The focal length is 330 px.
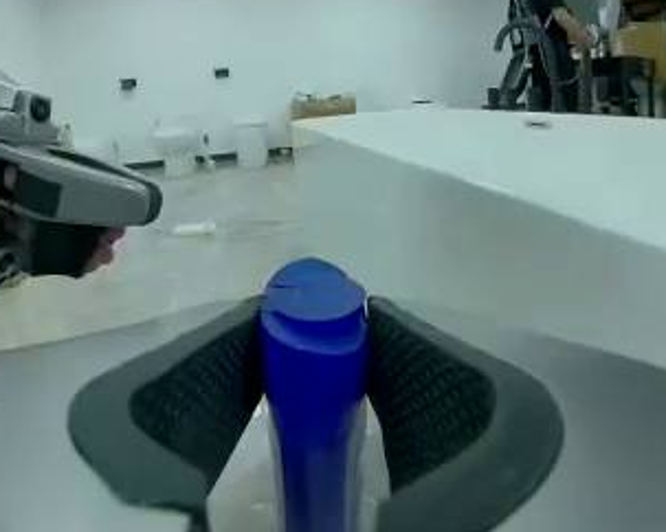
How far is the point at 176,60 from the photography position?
3061 millimetres

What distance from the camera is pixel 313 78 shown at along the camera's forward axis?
3503mm

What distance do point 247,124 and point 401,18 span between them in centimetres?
249.5

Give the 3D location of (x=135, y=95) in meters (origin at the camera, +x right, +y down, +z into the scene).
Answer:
(-2.339, -1.823, 3.134)

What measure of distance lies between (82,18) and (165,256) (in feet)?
11.787

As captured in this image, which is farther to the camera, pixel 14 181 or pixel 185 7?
pixel 185 7

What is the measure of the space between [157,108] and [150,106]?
8.5 centimetres

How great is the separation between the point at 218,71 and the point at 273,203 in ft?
7.490

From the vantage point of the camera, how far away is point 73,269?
0.203m

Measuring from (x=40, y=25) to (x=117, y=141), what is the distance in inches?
70.37

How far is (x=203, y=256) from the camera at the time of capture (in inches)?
58.84

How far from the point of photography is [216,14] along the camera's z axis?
2.903 metres

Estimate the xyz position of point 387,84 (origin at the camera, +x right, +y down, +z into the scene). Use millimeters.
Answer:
(732, -2242, 3738)

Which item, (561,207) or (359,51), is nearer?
(561,207)

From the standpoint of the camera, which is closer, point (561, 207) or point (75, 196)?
point (75, 196)

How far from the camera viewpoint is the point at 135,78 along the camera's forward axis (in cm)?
303.8

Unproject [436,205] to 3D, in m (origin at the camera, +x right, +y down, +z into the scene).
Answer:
(0.124, -0.067, 0.388)

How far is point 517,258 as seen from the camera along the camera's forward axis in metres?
0.285

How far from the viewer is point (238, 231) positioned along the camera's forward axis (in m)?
1.724

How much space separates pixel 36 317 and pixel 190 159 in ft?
8.578

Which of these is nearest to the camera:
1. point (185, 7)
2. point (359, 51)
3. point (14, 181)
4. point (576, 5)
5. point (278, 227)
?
point (14, 181)

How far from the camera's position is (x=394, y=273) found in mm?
563

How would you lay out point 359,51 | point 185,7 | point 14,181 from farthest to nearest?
1. point 359,51
2. point 185,7
3. point 14,181
